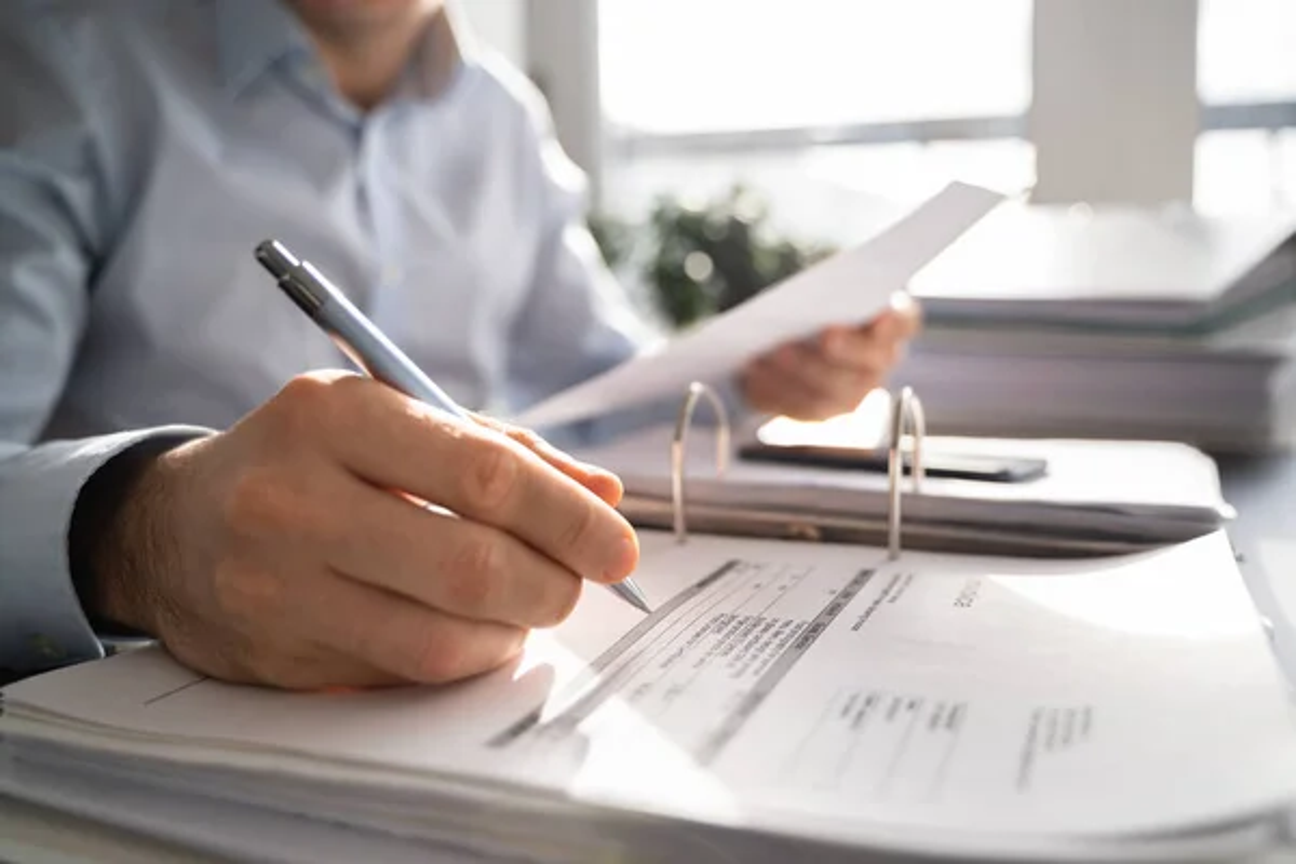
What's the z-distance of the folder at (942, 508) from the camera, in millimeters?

616 mm

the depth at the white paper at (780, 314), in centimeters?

70.1 cm

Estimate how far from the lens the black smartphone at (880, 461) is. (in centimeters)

67.3 cm

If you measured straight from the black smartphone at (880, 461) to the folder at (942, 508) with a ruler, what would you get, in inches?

2.4 in

